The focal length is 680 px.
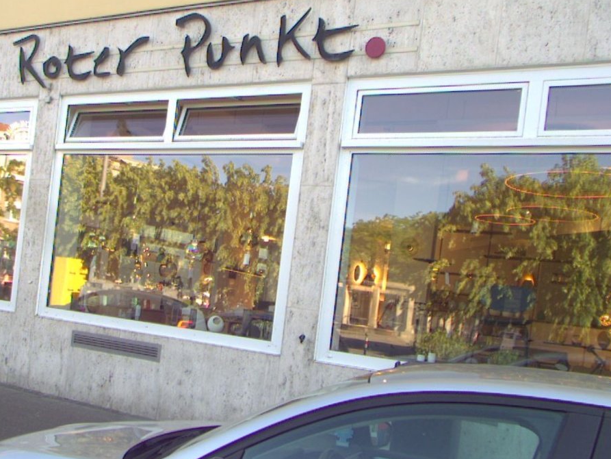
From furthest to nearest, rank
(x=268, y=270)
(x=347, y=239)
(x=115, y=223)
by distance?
1. (x=268, y=270)
2. (x=115, y=223)
3. (x=347, y=239)

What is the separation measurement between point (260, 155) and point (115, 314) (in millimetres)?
3187

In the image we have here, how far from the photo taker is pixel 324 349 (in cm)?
645

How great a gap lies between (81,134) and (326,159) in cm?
349

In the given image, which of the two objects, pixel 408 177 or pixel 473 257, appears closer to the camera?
pixel 408 177

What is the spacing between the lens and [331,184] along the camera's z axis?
6.61 meters

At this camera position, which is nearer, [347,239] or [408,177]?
[347,239]

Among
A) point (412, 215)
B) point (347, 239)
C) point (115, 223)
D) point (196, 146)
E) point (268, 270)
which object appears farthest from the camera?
point (268, 270)

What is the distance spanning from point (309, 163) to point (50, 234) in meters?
3.40

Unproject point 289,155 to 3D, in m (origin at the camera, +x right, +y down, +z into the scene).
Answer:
(-0.18, -0.70, 6.87)

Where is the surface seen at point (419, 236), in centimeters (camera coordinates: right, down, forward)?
(184, 14, 1178)

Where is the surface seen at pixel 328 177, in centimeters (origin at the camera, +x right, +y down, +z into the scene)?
(19, -46, 664)

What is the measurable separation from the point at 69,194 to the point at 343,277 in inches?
148

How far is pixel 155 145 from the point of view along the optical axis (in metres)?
7.42

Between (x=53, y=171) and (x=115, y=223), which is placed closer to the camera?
(x=53, y=171)

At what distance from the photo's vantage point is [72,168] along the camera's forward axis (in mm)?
8226

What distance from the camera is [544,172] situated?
6.90 metres

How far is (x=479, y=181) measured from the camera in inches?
403

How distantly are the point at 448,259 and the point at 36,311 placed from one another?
14258 mm

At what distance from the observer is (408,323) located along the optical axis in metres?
11.6

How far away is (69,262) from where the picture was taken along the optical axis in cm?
822

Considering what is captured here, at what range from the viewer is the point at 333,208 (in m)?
6.55

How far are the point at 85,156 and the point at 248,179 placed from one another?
4947 millimetres
